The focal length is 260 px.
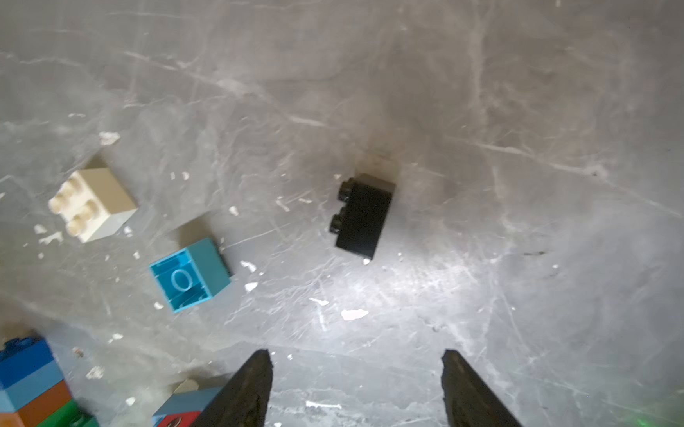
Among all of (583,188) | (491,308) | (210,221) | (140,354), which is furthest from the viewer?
(140,354)

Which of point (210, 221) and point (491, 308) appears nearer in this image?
point (491, 308)

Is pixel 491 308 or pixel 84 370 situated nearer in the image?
pixel 491 308

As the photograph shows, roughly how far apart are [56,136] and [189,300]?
0.492 feet

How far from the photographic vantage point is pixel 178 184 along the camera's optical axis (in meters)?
0.182

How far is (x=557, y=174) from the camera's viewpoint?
133 mm

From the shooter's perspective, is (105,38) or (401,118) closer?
(401,118)

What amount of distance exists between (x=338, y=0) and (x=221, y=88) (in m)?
0.082

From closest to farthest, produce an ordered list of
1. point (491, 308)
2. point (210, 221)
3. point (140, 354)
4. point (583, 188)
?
1. point (583, 188)
2. point (491, 308)
3. point (210, 221)
4. point (140, 354)

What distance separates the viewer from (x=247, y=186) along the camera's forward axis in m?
0.171

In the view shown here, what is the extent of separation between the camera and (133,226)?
0.650 ft

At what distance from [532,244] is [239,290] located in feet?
0.613

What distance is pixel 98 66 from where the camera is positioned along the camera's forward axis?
17.7cm

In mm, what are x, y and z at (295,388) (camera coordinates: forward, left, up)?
(197, 34, -121)

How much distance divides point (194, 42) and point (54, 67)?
0.108m

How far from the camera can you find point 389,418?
0.185 metres

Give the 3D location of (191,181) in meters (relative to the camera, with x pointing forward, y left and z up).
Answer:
(0.179, 0.099, 0.020)

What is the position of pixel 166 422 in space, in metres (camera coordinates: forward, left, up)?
(0.191, 0.124, -0.138)

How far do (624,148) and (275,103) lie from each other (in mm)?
182

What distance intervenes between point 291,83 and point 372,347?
0.162 metres

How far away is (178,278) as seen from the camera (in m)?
0.170

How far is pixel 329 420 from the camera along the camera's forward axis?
0.646 feet

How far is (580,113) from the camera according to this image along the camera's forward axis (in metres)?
0.125
